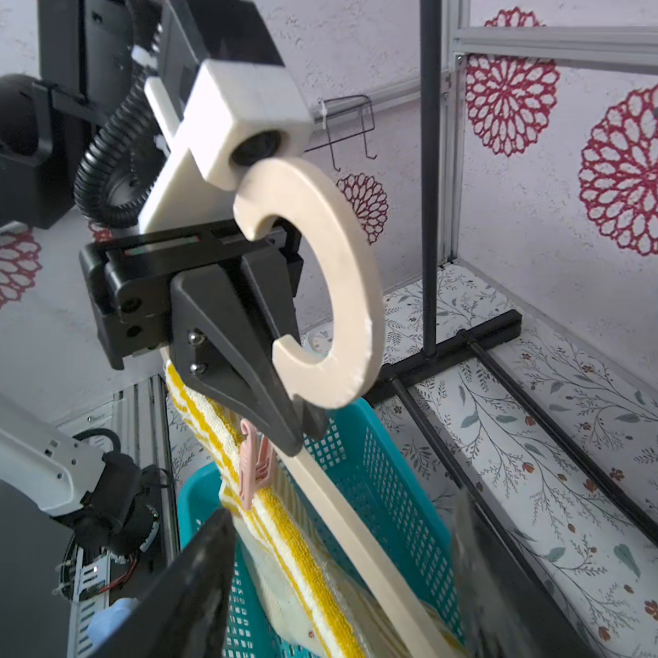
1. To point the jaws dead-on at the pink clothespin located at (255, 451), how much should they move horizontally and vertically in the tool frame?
left by 54 mm, down by 72 mm
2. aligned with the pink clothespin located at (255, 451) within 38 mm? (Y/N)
N
